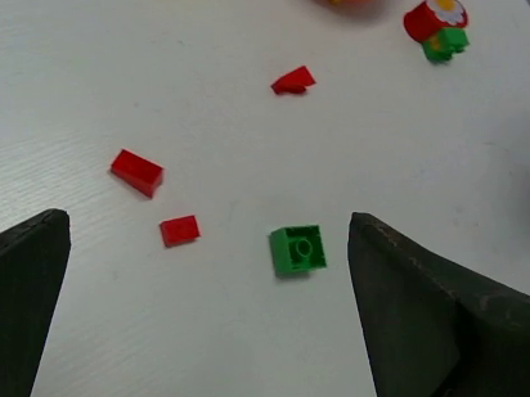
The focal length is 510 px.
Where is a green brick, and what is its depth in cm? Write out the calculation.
Position in the image: (297, 247)
Edge pixels: (271, 255), (322, 246)
Apparent span = sqrt((322 - 271)^2 + (255 - 246)^2) = 52 px
Actual span: about 3.8 cm
Distance = focal length * actual span / apparent span = 510 * 3.8 / 52 = 37.3 cm
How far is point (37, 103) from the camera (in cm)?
33.6
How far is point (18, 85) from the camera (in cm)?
33.5
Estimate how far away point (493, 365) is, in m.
0.068
